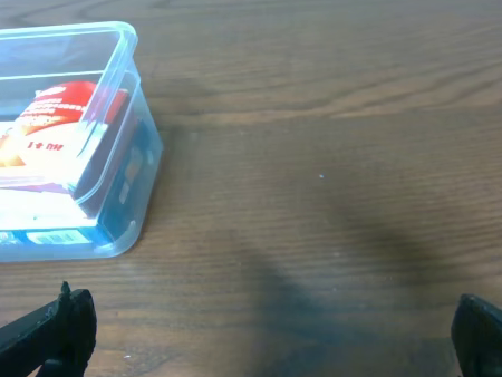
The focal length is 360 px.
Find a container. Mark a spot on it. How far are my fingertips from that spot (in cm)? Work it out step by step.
Where the fingertips would meet: pixel (272, 322), depth ≈ 9.5 cm
Container: pixel (32, 196), depth ≈ 20.5 cm
Ahead = object depth - fingertip depth = 20.5 - 9.5 = 11.0 cm
Right of the fingertips ≈ -13.7 cm
Down from the fingertips ≈ -3.0 cm
Distance = sqrt(ahead^2 + right^2 + down^2) = sqrt(11.0^2 + (-13.7)^2 + (-3.0)^2) = 17.8 cm
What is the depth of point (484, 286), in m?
0.21
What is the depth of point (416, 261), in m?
0.22
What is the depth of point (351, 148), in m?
0.28
